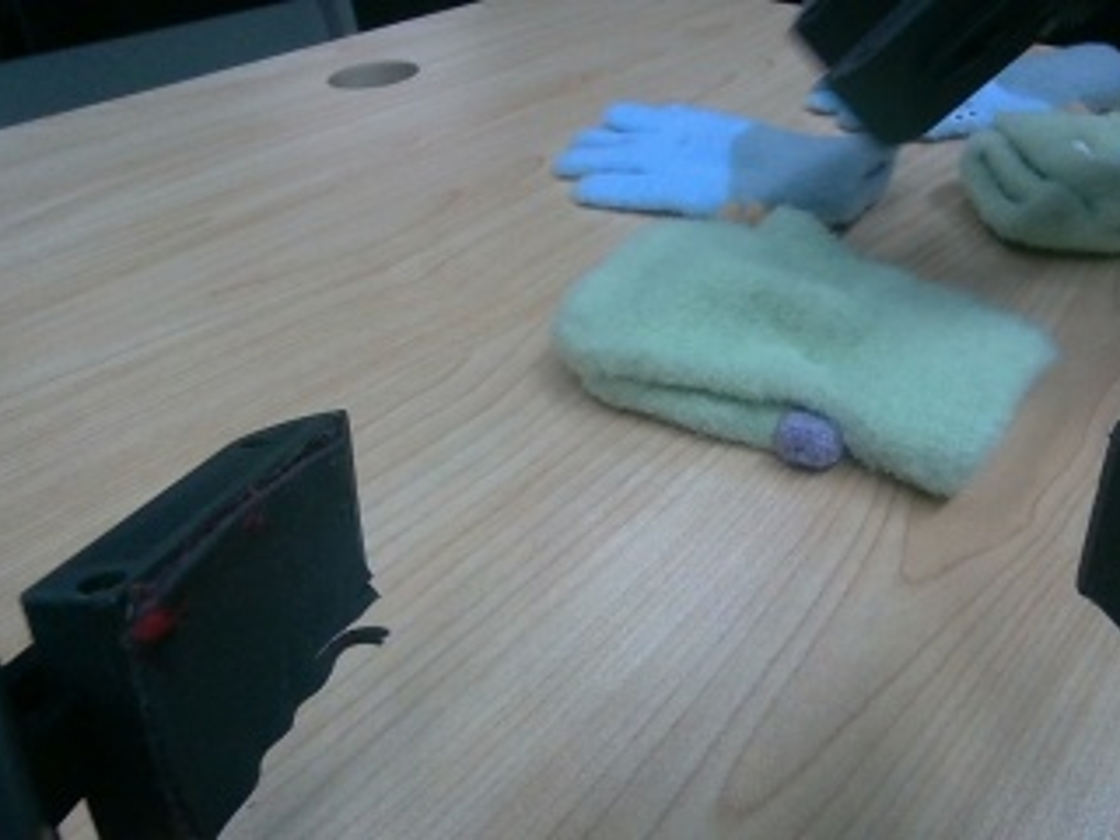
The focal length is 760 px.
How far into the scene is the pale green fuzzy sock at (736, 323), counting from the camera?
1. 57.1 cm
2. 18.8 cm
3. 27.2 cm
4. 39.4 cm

2.

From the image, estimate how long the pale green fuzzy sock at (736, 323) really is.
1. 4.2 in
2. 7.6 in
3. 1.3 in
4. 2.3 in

1.

